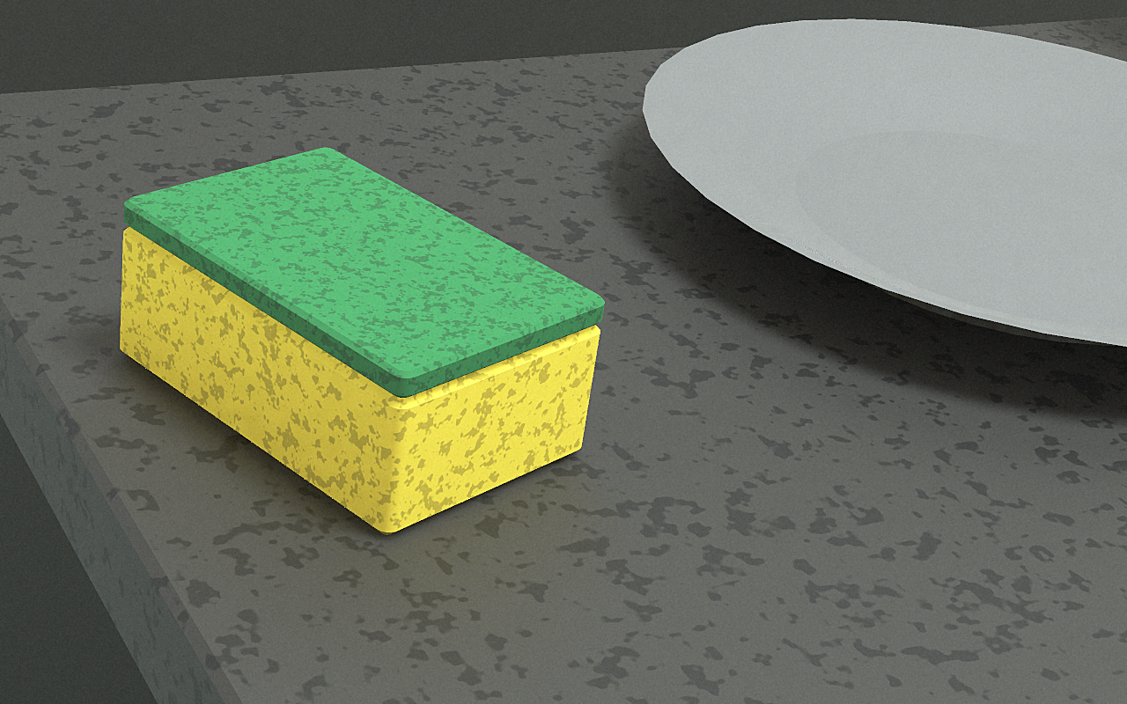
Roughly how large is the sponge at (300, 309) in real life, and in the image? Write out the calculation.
Real size ≈ 11.0 cm
Opposite edges: (124, 213), (566, 455)
Size in pixels = √((566 − 124)² + (455 − 213)²) = 504 px
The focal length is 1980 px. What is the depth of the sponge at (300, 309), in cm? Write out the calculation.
Distance = focal length × real size ÷ size in pixels = 1980 × 11.0 ÷ 504 = 43.2 cm
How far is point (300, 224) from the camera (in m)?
0.433
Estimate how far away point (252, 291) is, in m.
0.408
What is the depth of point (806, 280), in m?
0.534
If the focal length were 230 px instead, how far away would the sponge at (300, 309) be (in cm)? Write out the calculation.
Distance = focal length × real size ÷ size in pixels = 230 × 11.0 ÷ 504 = 5.0 cm
